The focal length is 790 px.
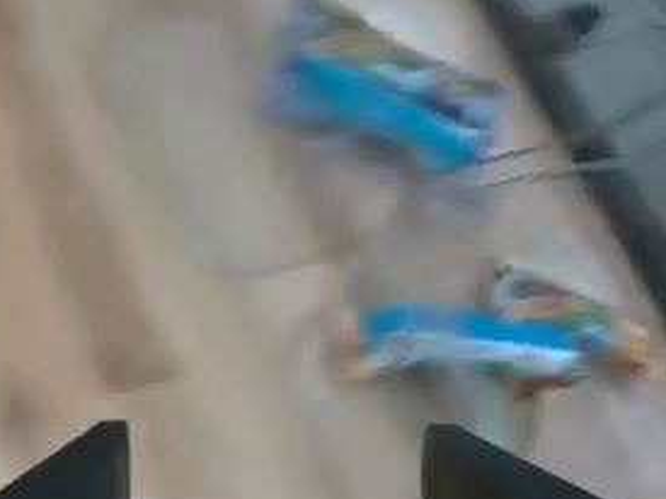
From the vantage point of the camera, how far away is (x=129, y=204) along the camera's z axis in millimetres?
344

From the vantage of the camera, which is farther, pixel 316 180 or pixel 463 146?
pixel 463 146

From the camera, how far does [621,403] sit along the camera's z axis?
453mm

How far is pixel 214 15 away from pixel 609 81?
0.28 meters

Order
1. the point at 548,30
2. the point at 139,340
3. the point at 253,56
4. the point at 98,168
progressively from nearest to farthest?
the point at 139,340 < the point at 98,168 < the point at 253,56 < the point at 548,30

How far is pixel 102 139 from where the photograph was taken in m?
0.35

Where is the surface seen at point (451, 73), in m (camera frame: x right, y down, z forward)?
(0.067, -0.103, 0.491)

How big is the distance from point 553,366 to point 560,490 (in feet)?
1.03

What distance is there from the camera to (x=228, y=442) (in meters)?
0.31

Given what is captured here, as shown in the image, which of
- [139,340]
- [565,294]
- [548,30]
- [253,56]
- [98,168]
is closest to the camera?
[139,340]

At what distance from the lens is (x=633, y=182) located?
1.783 ft

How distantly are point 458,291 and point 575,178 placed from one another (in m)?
0.15

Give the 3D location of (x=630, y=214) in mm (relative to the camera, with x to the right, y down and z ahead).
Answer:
(185, -21, 535)

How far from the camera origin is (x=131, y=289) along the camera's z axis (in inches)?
12.76

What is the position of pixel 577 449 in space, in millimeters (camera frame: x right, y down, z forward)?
(123, 103, 417)

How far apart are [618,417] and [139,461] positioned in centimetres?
27.6

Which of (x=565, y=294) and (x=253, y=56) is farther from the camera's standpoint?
(x=565, y=294)

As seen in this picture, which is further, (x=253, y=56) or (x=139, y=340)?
(x=253, y=56)

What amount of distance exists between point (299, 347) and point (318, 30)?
7.39 inches

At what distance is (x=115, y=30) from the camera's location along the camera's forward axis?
389 millimetres

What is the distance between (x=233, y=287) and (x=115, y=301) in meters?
0.06

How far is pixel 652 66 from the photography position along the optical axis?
1.938 feet

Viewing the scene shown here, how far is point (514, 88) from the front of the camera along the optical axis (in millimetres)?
550
